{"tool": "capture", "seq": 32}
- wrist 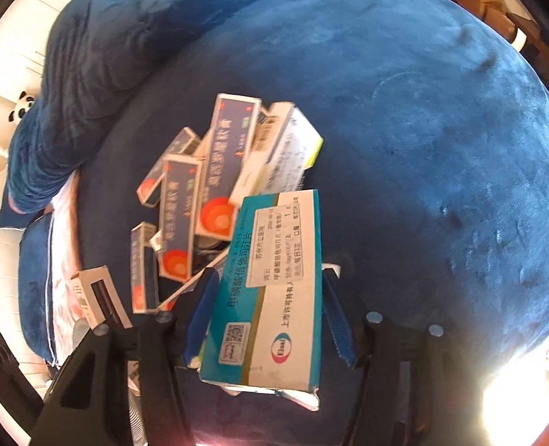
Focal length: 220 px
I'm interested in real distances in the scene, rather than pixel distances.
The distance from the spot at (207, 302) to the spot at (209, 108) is 12.1 in.
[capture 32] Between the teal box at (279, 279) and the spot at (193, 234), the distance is 4.6 in.
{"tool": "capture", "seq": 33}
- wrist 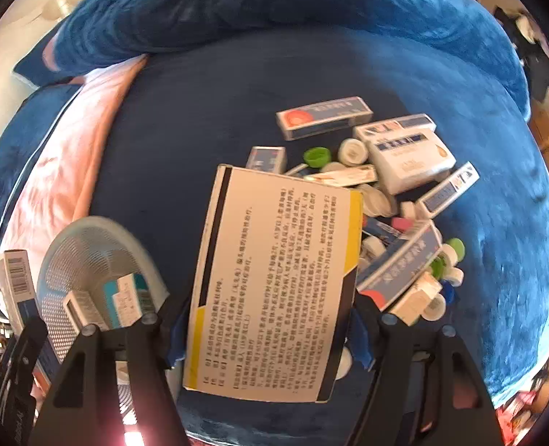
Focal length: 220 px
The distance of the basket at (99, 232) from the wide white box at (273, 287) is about 9.3 in.
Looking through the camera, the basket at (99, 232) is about 7.9 in away.
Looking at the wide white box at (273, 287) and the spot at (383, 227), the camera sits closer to the wide white box at (273, 287).
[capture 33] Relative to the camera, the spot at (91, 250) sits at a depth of 8.9 in.
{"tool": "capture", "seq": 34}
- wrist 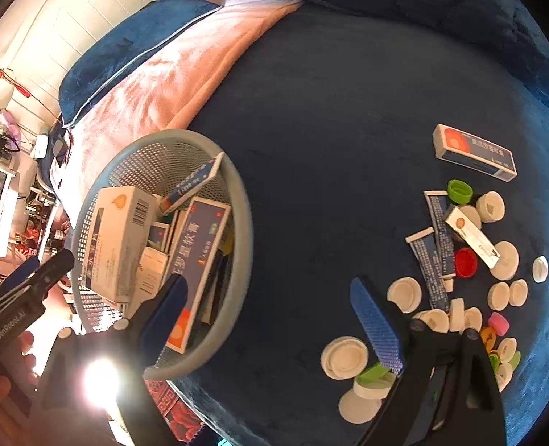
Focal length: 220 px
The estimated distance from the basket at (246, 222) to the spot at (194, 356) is 4.3 in.
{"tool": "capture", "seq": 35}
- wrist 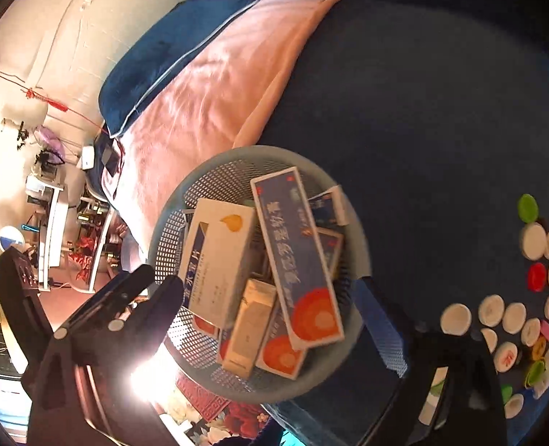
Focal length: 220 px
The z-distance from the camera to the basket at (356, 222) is 6.5 in.
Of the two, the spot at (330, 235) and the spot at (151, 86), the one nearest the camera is the spot at (330, 235).
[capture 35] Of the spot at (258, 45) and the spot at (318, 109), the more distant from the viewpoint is the spot at (258, 45).
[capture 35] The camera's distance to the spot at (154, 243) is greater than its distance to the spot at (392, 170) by 1.7 in.
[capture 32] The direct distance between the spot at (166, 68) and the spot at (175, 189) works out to 17.1 in.
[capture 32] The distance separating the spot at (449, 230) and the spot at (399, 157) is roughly 3.5 in.
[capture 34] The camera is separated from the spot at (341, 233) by 8.2 in.
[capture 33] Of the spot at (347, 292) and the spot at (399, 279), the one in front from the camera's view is the spot at (347, 292).
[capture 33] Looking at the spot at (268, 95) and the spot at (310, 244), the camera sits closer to the spot at (310, 244).
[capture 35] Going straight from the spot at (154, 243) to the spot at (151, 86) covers 20.7 in.
